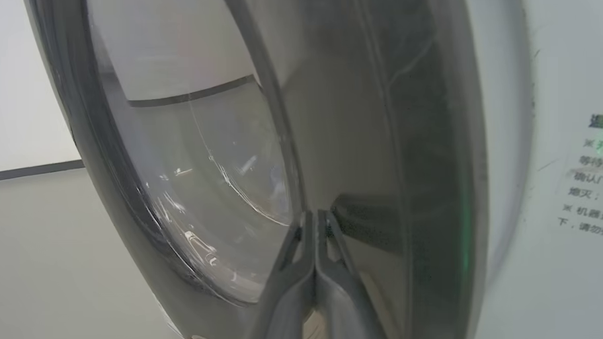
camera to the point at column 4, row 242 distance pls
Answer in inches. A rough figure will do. The range from the camera to the point at column 4, row 242 is 36 inches.
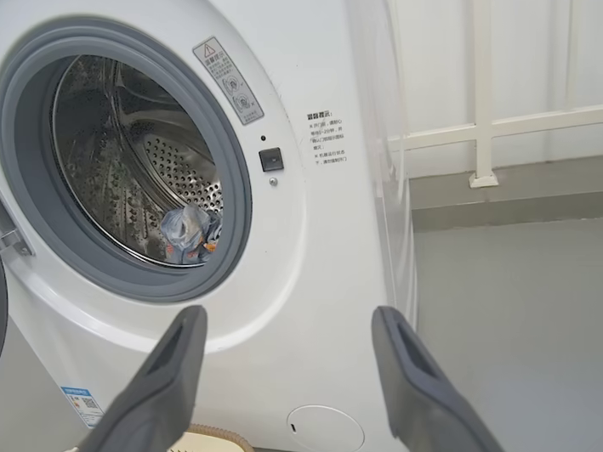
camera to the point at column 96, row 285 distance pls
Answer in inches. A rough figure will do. The range from the camera to the point at column 96, row 285 is 21 inches.
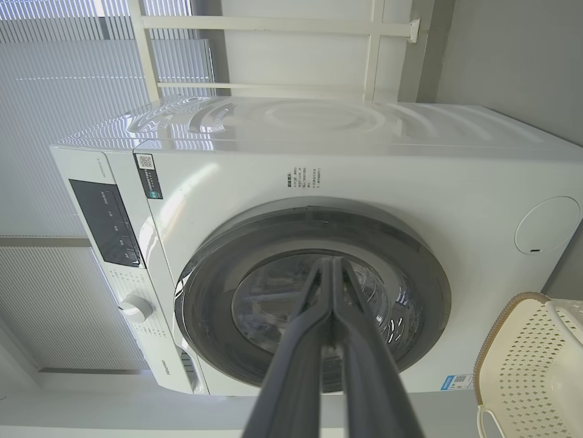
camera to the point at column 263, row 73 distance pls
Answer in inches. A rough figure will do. The range from the camera to the point at column 263, row 73 is 41 inches.
